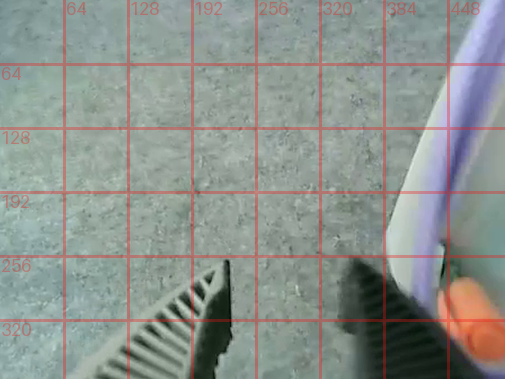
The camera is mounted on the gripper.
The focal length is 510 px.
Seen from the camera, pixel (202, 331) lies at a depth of 10 cm.
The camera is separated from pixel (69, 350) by 32 cm.
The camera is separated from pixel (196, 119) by 39 cm.
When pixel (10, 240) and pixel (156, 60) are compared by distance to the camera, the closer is pixel (10, 240).
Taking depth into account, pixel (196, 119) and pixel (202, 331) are 30 cm apart.
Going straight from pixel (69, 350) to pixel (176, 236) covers 10 cm.
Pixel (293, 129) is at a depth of 37 cm.
